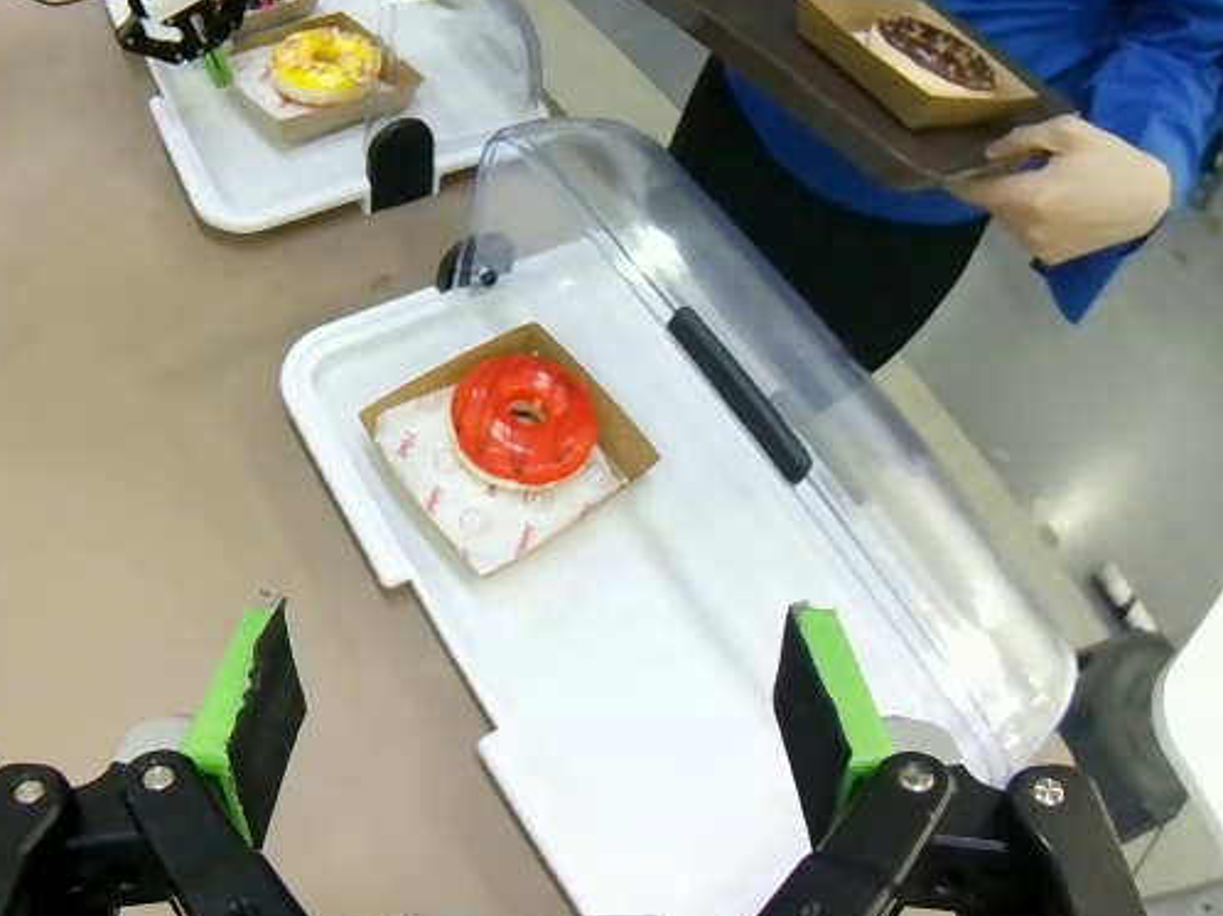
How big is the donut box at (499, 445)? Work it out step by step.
Physical span ≈ 13.7 cm
Edges: (416, 505), (592, 380)
Span in the image = sqrt((592 - 416)^2 + (505 - 380)^2) = 216 px
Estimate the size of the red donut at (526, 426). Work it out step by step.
Physical span ≈ 8.8 cm
Edges: (453, 421), (595, 421)
Span in the image = 595 - 453 = 142 px
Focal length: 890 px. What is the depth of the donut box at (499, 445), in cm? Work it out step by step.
Depth = focal length * physical span / span in the image = 890 * 13.7 / 216 = 56.4 cm
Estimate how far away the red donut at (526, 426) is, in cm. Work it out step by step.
Depth = focal length * physical span / span in the image = 890 * 8.8 / 142 = 55.2 cm
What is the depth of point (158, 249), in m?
0.621
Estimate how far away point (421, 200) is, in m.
0.685
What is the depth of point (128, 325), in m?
0.579
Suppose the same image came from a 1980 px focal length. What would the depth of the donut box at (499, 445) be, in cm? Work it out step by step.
Depth = focal length * physical span / span in the image = 1980 * 13.7 / 216 = 125.6 cm
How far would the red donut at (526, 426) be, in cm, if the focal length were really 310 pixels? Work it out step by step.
Depth = focal length * physical span / span in the image = 310 * 8.8 / 142 = 19.2 cm
